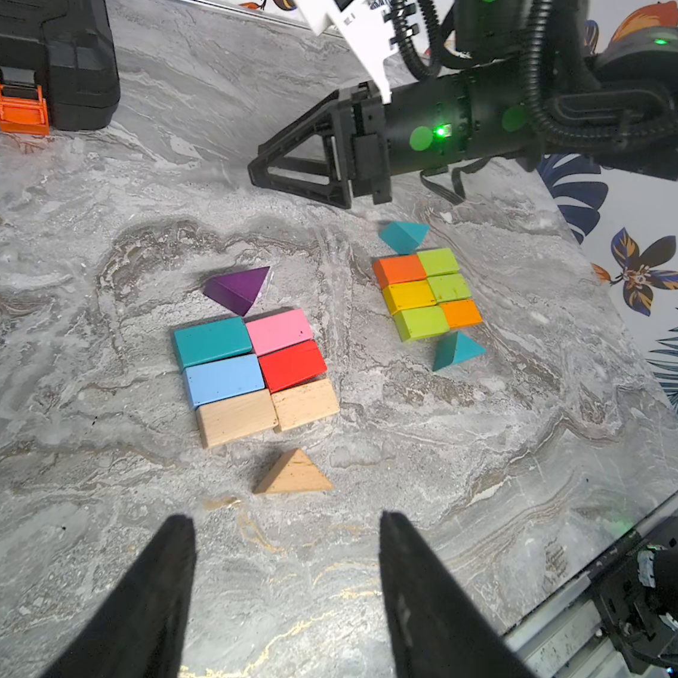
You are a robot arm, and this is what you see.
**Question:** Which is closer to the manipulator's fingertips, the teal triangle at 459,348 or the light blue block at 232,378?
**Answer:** The light blue block.

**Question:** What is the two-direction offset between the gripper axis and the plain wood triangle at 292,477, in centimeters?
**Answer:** 0.2 cm right, 15.7 cm down.

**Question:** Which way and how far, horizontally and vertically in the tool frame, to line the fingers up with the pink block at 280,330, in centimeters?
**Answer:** 0.8 cm left, 8.6 cm down.

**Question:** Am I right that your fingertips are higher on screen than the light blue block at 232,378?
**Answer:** No.

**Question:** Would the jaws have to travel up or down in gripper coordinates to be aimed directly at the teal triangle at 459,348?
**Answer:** Down.

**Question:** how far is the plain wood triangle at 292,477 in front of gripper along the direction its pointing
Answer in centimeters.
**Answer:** About 15.7 cm.

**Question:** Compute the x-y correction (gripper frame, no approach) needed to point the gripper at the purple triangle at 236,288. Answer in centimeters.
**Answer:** 4.7 cm left, 5.6 cm down.

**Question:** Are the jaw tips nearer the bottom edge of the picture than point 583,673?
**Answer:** No.

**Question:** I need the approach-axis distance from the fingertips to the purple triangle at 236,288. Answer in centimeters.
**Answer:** About 26.4 cm.

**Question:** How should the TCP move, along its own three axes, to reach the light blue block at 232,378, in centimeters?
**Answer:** 4.5 cm left, 10.1 cm down, 20.0 cm forward.

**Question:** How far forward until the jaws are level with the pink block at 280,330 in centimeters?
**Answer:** About 24.6 cm.

